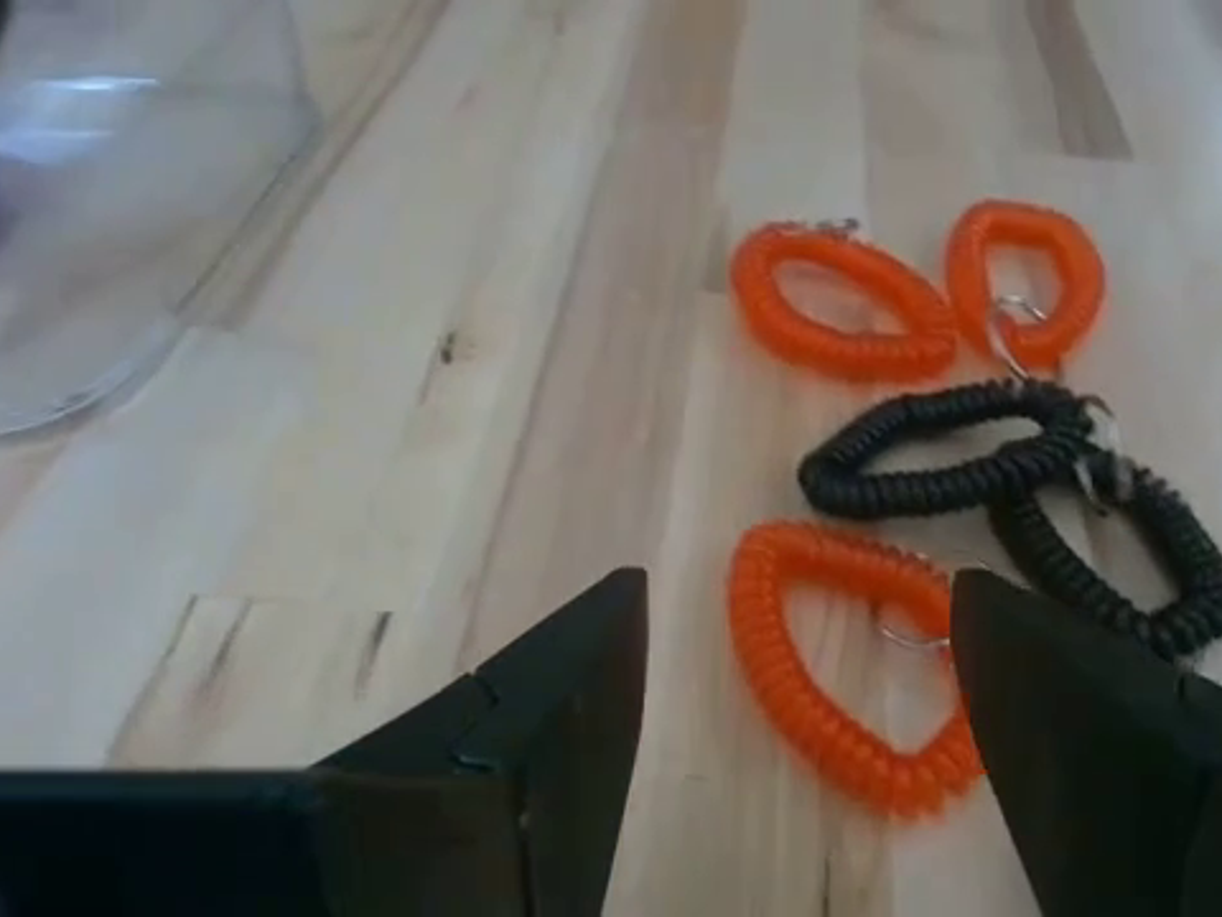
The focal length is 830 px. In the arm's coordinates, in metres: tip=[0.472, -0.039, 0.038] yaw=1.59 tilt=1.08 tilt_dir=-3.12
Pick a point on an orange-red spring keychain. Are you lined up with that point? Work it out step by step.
Orange-red spring keychain: at (905, 780)
Spot straight below the gripper: (792, 741)
Gap right in the image: about 0.019 m
Gap up in the image: about -0.006 m
Image right, in the arm's axes = (cos(yaw), sin(yaw)) = (cos(1.59), sin(1.59)) = (-0.019, 1.000)
Image up, in the arm's axes = (-sin(yaw), cos(yaw)) = (-1.000, -0.019)
Move = gap right * image right + gap up * image up = 0.019 * (-0.019, 1.000) + (-0.006) * (-1.000, -0.019) = (0.006, 0.019) m
New position = tip + move = (0.472, -0.039) + (0.006, 0.019) = (0.478, -0.020) m
Length of the move = sqrt(0.006^2 + 0.019^2) = 0.01992 m
Lined up (within 0.02 m)? 0.01992 < 0.02, so yes
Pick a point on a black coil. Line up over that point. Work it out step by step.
Black coil: at (854, 492)
Spot straight below the gripper: (792, 741)
Gap right in the image: about 0.015 m
Gap up in the image: about 0.050 m
Image right, in the arm's axes = (cos(yaw), sin(yaw)) = (cos(1.59), sin(1.59)) = (-0.019, 1.000)
Image up, in the arm's axes = (-sin(yaw), cos(yaw)) = (-1.000, -0.019)
Move = gap right * image right + gap up * image up = 0.015 * (-0.019, 1.000) + 0.050 * (-1.000, -0.019) = (-0.050, 0.014) m
New position = tip + move = (0.472, -0.039) + (-0.050, 0.014) = (0.422, -0.025) m
Length of the move = sqrt((-0.050)^2 + 0.014^2) = 0.052 m
Lined up already (within 0.02 m)? 0.052 >= 0.02, so no
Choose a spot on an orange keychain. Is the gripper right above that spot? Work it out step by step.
Orange keychain: at (864, 357)
Spot straight below the gripper: (792, 741)
Gap right in the image: about 0.022 m
Gap up in the image: about 0.094 m
Image right, in the arm's axes = (cos(yaw), sin(yaw)) = (cos(1.59), sin(1.59)) = (-0.019, 1.000)
Image up, in the arm's axes = (-sin(yaw), cos(yaw)) = (-1.000, -0.019)
Move = gap right * image right + gap up * image up = 0.022 * (-0.019, 1.000) + 0.094 * (-1.000, -0.019) = (-0.094, 0.020) m
New position = tip + move = (0.472, -0.039) + (-0.094, 0.020) = (0.378, -0.019) m
Length of the move = sqrt((-0.094)^2 + 0.020^2) = 0.096 m
Lined up (within 0.02 m)? 0.096 >= 0.02, so no
